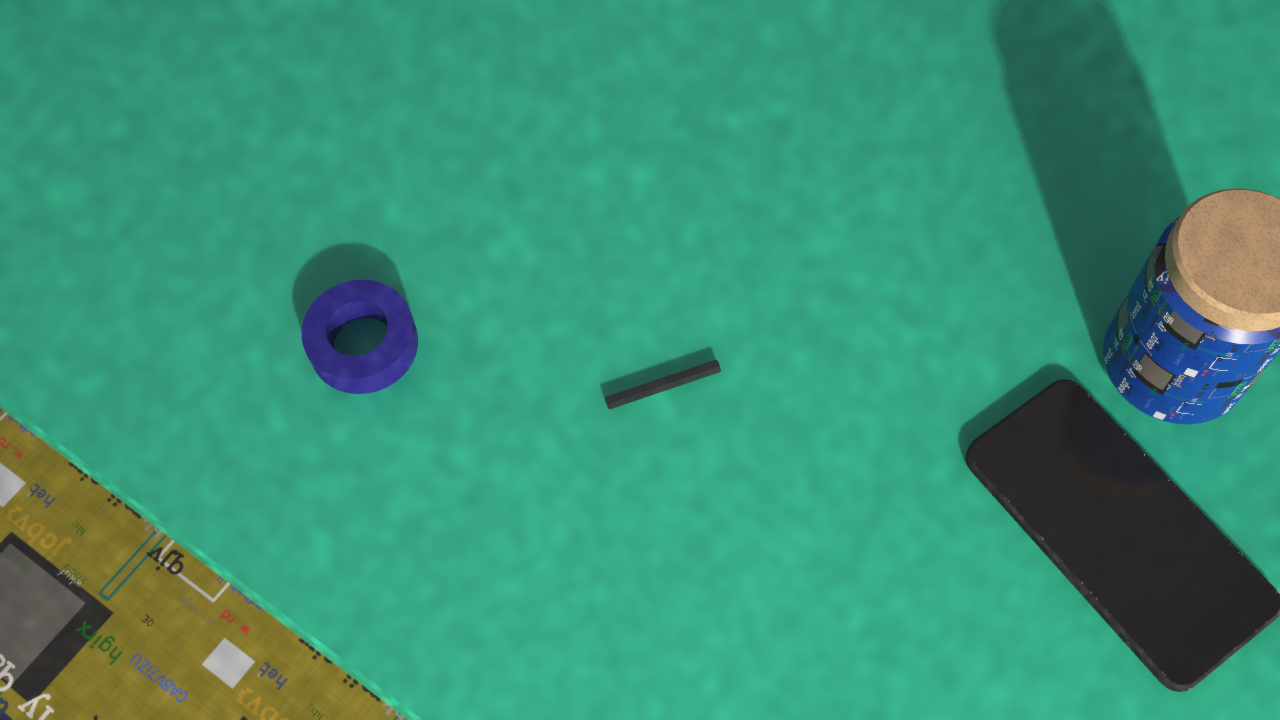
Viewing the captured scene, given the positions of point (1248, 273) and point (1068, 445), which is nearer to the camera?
point (1248, 273)

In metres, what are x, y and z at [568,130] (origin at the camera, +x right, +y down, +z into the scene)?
(-0.041, -0.130, 0.834)

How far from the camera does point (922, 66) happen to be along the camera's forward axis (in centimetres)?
84.8

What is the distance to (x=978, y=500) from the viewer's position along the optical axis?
0.731 metres

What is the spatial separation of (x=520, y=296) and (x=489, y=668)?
0.202 m

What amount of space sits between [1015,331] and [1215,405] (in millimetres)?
106

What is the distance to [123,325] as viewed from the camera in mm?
784

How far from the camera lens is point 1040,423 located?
0.739 meters

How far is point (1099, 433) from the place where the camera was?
736mm

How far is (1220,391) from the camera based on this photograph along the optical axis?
705 millimetres

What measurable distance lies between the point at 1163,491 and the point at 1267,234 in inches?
5.44

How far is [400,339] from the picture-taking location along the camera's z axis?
75.6cm

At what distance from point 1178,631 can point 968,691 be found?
0.103 metres

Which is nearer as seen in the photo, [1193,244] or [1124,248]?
[1193,244]

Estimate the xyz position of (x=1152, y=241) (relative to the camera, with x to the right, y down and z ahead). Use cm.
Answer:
(27.7, -6.4, 79.4)

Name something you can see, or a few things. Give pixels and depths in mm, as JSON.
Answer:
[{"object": "jar", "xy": [1201, 310], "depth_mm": 656}]

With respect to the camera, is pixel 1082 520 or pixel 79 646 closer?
pixel 1082 520

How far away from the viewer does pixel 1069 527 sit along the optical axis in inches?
28.14
